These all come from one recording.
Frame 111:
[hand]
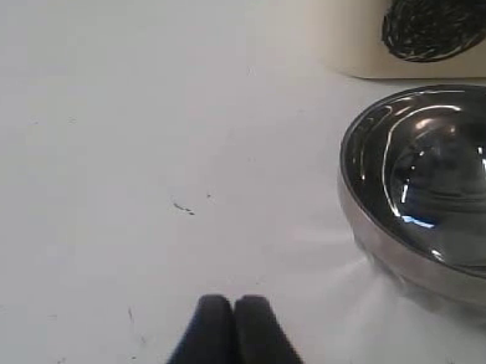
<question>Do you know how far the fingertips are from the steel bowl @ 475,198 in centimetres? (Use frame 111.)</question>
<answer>17.9 cm, roughly.</answer>
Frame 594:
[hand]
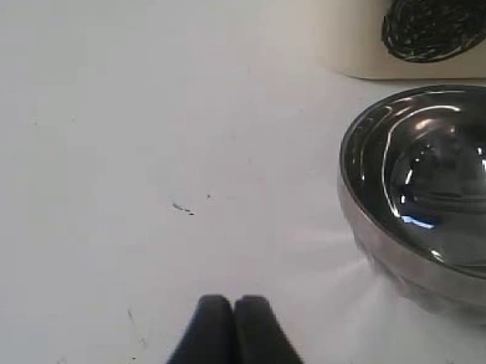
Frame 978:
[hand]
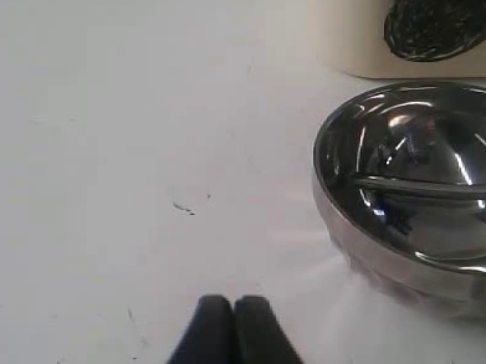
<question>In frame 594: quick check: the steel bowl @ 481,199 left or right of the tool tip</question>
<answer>Should be right.</answer>
